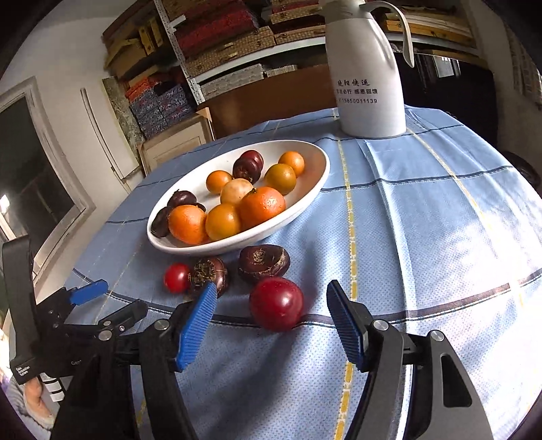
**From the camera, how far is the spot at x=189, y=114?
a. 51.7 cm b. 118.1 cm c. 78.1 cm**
b.

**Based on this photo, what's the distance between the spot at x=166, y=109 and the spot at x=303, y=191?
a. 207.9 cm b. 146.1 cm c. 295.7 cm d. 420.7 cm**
b.

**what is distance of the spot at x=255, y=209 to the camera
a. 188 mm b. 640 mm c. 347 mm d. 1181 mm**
a.

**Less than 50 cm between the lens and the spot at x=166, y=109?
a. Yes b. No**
b.

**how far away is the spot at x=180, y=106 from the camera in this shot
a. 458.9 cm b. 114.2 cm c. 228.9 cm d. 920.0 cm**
b.

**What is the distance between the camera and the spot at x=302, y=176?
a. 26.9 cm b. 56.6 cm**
a.

